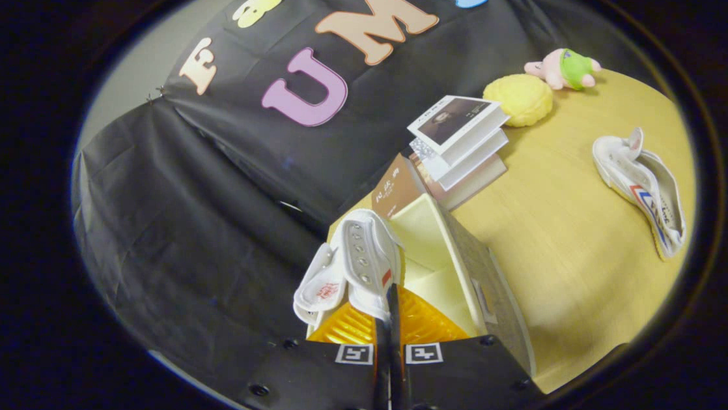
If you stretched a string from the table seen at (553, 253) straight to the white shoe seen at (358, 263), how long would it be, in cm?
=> Looks like 26.0 centimetres.
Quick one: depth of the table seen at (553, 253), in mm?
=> Somewhere near 191 millimetres.
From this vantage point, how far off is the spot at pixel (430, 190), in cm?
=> It's about 42.5 centimetres away.
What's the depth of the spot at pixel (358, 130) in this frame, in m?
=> Estimated at 0.809 metres.
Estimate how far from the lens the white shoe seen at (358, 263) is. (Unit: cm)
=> Somewhere near 13.1 centimetres.
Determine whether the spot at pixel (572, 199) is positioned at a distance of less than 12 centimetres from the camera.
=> No
